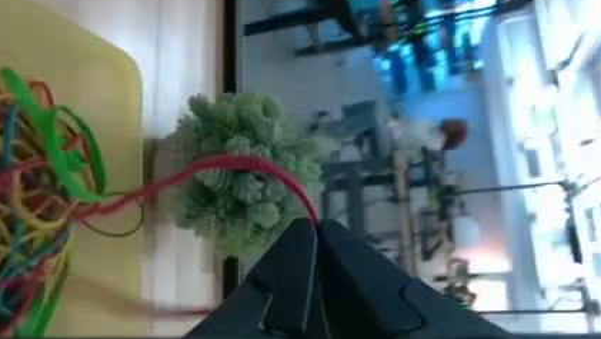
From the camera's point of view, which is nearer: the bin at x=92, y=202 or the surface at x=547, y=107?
The bin at x=92, y=202.
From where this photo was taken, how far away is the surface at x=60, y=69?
0.3 m.
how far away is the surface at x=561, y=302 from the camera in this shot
3.5 m.
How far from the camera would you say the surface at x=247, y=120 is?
0.4 m.
